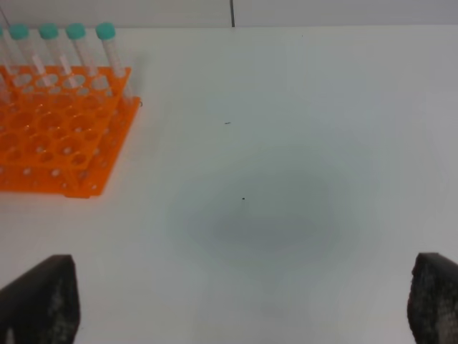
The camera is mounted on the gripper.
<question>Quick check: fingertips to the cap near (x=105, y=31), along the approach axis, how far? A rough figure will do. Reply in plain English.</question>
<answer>Moving straight along its axis, the tool tip reaches the level of the cap near (x=105, y=31) after 0.42 meters.</answer>
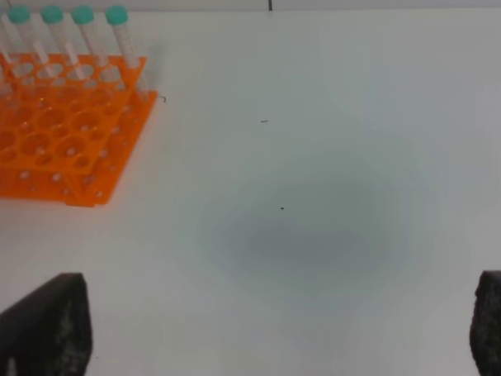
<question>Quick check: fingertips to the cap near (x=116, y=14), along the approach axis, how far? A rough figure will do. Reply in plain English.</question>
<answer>Moving straight along its axis, the tool tip reaches the level of the cap near (x=116, y=14) after 0.42 meters.</answer>
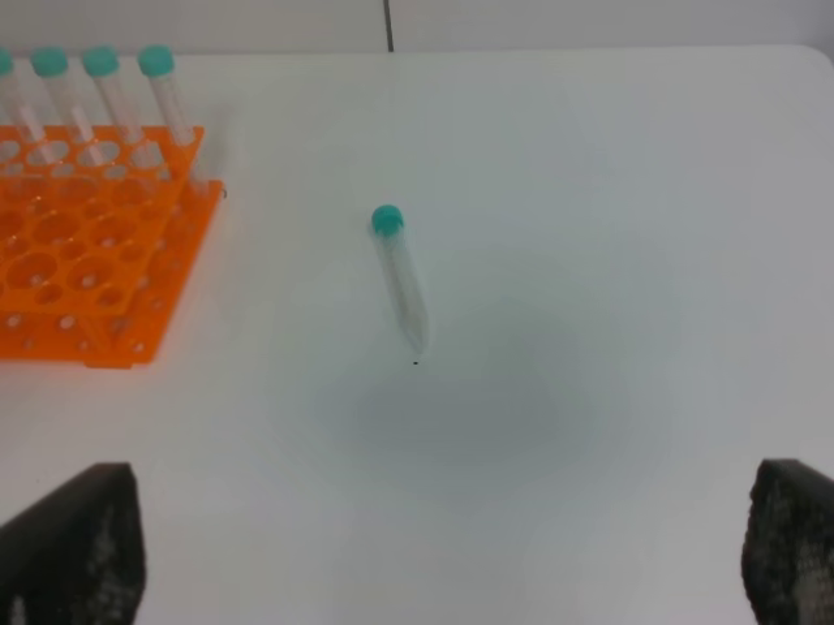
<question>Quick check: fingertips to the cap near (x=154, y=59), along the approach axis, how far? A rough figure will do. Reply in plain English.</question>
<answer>Moving straight along its axis, the tool tip reaches the level of the cap near (x=154, y=59) after 0.41 meters.</answer>
